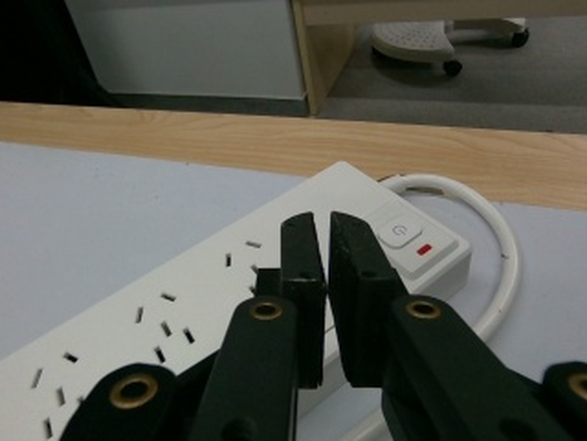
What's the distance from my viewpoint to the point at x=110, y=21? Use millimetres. around 1432 mm
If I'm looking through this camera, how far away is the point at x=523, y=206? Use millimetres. around 207 mm
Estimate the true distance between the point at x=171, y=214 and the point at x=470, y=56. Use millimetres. around 1722 mm
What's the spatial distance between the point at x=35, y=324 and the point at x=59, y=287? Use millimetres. around 23 mm
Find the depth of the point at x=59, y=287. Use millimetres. around 220 mm
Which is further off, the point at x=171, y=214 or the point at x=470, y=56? the point at x=470, y=56
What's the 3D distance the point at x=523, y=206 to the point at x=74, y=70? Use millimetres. around 1436 mm
